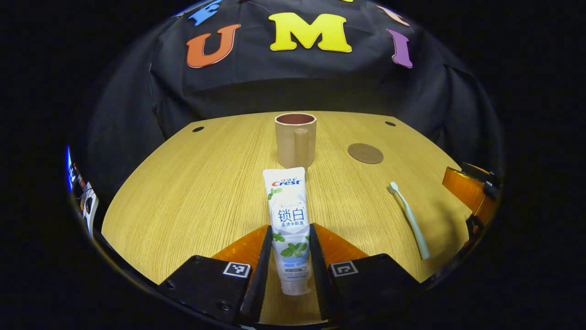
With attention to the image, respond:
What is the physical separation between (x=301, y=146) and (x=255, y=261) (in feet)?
0.589

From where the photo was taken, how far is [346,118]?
19.67 inches

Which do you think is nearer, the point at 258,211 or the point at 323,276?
the point at 323,276

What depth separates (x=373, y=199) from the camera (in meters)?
0.203

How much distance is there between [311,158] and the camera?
0.885 feet

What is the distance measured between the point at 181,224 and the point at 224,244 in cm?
8.6

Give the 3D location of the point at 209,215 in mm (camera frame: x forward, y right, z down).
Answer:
(184, -123, 79)

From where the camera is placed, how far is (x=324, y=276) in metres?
0.062

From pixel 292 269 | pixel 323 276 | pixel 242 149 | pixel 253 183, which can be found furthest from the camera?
pixel 242 149

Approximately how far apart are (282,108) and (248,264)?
0.605 meters

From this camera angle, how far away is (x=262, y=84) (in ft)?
1.612

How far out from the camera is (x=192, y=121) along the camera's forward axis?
56.8cm

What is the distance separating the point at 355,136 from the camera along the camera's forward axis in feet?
1.221

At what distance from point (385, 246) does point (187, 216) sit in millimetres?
294

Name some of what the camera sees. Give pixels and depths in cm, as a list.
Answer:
- coaster [365,153]: 30.4 cm
- counter [183,196]: 20.8 cm
- toothpaste tube [290,219]: 13.0 cm
- mug [295,140]: 21.2 cm

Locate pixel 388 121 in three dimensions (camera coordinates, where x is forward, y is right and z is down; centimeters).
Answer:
(49.9, 41.4, -22.7)

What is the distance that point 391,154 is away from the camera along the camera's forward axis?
0.994 feet
